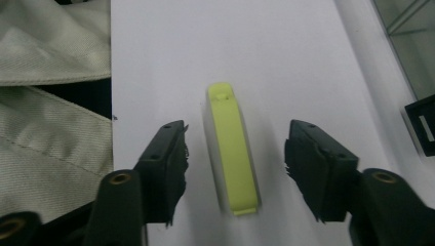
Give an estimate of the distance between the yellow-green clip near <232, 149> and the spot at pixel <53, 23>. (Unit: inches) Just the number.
7.5
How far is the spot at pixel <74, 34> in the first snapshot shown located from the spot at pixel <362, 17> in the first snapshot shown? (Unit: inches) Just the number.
8.3
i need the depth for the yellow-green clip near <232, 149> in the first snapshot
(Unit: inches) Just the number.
4.2
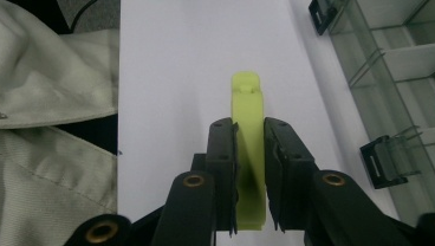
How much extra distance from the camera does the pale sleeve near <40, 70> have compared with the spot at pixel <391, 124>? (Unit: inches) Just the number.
2.8
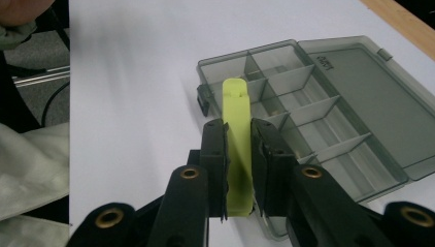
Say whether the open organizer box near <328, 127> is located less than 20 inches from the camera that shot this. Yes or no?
yes
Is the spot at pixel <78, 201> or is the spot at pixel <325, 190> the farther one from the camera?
spot at pixel <78, 201>
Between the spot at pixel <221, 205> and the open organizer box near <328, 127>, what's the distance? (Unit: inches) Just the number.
8.9
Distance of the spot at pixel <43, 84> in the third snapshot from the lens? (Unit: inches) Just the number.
45.0
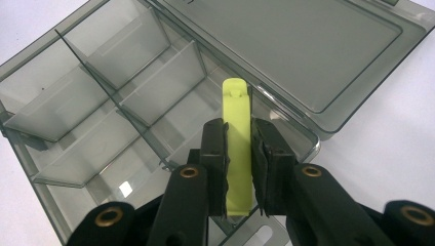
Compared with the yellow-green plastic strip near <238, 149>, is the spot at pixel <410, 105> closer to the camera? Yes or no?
no
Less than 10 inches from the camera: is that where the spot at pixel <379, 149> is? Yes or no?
yes
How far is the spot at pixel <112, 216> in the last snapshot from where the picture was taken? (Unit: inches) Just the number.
2.3
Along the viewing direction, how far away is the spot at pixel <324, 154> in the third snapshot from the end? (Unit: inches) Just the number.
6.4
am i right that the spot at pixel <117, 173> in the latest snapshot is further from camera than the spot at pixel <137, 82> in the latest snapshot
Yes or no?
no
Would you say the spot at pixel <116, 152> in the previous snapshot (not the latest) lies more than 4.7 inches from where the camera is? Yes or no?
yes
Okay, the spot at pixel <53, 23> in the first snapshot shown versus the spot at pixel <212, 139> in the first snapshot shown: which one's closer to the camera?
spot at pixel <212, 139> in the first snapshot shown
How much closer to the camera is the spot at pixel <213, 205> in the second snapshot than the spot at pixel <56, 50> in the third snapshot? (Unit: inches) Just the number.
48.9
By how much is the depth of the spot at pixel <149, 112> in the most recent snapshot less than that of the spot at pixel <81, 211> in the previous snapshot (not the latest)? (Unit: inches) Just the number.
2.1
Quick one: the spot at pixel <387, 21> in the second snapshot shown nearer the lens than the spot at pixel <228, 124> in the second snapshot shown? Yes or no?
no
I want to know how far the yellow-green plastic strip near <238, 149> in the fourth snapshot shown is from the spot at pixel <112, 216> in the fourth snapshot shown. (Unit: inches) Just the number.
2.0
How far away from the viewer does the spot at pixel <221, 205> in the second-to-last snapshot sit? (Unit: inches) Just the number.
3.0
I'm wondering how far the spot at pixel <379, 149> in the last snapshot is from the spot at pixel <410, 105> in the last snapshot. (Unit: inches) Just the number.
1.5
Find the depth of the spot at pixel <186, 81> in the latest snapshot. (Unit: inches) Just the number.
6.4
